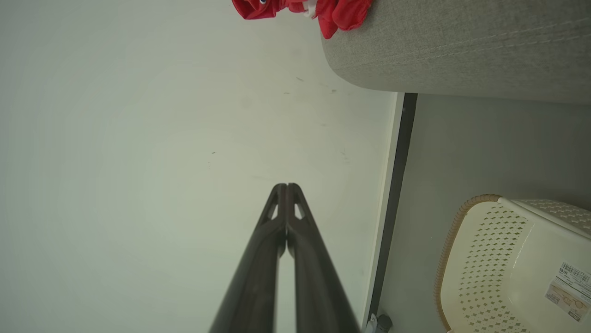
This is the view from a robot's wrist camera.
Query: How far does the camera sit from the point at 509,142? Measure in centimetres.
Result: about 39.8 cm
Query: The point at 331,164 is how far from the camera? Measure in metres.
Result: about 0.675 m
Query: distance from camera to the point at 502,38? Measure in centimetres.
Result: about 12.6 cm
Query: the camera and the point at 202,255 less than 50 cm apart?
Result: no
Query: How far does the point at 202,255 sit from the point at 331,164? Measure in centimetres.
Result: about 53.2 cm
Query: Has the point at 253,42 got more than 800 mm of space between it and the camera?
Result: no
